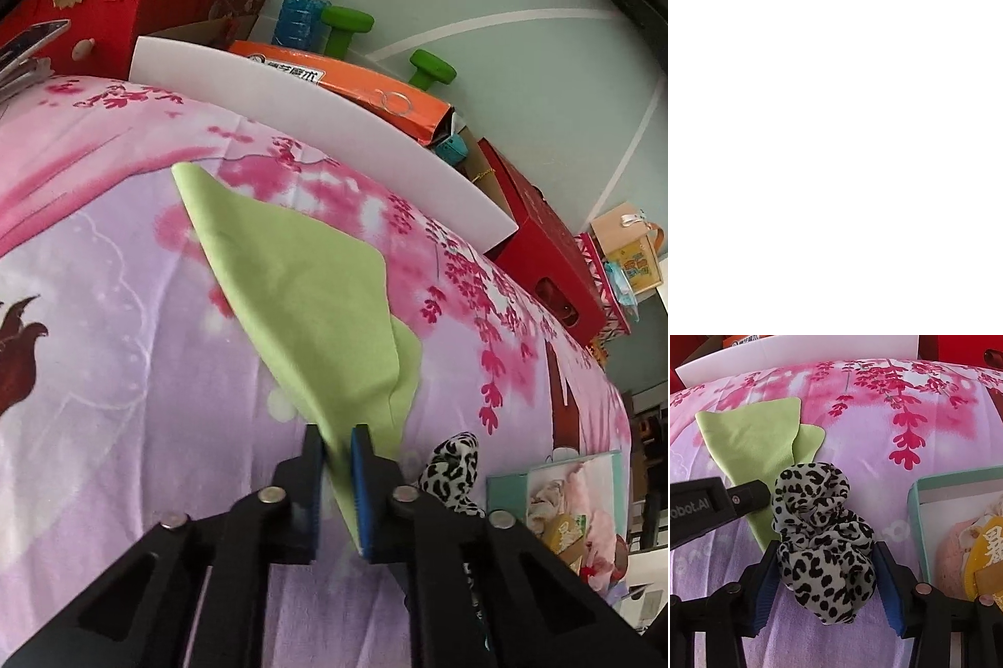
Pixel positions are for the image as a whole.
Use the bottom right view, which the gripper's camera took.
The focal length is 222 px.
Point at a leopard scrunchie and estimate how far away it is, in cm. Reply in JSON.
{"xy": [821, 532], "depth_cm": 11.7}
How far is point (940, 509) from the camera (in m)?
0.132
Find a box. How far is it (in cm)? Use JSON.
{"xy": [915, 492], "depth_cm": 11.1}
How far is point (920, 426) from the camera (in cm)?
17.2
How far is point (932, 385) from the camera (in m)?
0.199
